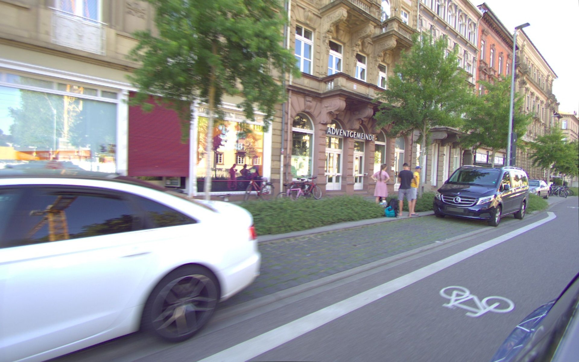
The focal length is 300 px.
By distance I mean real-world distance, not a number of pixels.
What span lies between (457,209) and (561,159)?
108ft

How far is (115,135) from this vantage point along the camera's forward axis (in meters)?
9.58

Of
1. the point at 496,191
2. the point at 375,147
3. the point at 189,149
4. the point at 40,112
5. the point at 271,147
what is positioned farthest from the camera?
the point at 375,147

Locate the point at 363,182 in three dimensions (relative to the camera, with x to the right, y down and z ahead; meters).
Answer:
(4.76, 0.27, 18.17)

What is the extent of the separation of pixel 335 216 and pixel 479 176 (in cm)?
769

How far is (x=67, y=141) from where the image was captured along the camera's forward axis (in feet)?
28.8

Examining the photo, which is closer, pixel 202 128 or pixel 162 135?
pixel 162 135

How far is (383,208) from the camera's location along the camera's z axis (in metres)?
9.85

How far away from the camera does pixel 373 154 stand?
18.0 metres

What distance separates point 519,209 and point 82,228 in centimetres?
1371

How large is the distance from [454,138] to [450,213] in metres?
16.2

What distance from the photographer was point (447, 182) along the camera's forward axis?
10.7 m

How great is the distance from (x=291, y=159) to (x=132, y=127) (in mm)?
6797

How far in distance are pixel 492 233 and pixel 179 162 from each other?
10.0m

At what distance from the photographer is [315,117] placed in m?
14.9

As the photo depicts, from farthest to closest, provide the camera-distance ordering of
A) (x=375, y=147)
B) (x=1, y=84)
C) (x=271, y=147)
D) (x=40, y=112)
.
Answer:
(x=375, y=147) > (x=271, y=147) > (x=40, y=112) > (x=1, y=84)

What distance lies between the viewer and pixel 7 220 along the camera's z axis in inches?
79.2

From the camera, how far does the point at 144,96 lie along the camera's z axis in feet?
18.6

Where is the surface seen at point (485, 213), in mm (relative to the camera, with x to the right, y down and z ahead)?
(6147, 1068, 9212)

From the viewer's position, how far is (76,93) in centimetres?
880

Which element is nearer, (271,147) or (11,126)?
(11,126)

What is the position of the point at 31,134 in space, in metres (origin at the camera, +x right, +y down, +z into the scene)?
(-7.02, -1.13, 8.27)

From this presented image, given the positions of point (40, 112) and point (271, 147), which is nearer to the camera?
point (40, 112)
